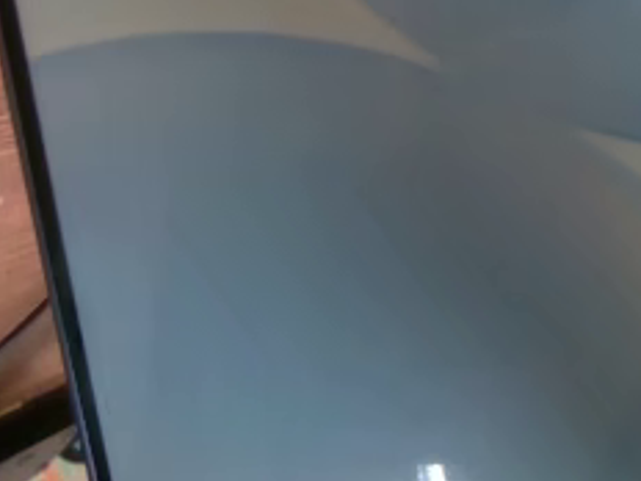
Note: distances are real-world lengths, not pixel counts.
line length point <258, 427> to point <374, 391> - 1 centimeter
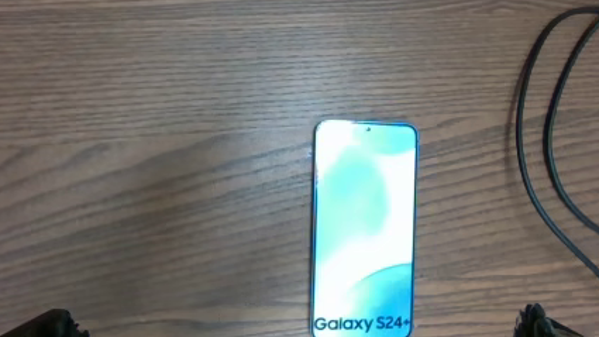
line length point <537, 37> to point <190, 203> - 29 centimeters
